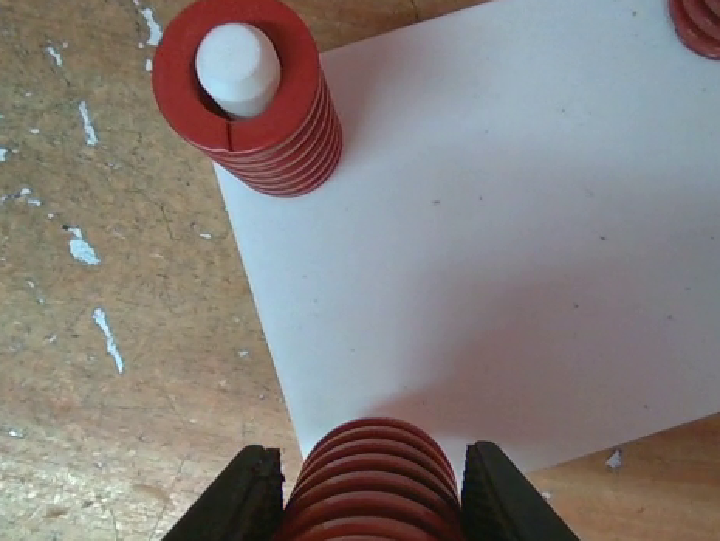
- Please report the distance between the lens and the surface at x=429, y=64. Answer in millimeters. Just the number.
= 156
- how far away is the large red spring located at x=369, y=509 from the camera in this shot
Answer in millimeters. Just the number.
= 78
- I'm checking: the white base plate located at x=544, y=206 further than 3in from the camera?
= yes
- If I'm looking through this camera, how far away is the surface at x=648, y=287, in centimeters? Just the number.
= 15.3
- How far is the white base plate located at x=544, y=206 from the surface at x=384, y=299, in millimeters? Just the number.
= 48
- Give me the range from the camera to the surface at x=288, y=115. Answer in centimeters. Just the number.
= 10.5
